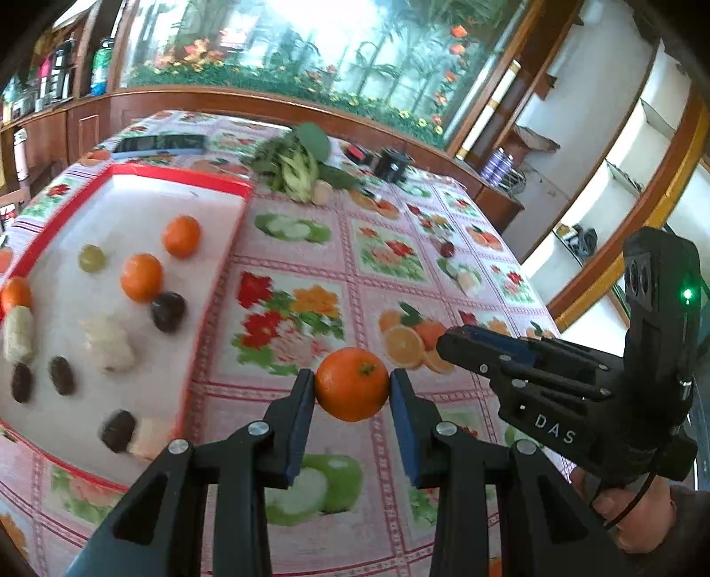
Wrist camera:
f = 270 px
the black cylinder at (393, 165) depth value: 477 millimeters
the dark phone at (160, 144) / the red-rimmed white tray at (147, 209) distance: 185 millimeters
camera-to-red-rimmed white tray at (147, 209) distance: 218 millimeters
the dark phone at (160, 144) observed depth: 293 millimeters
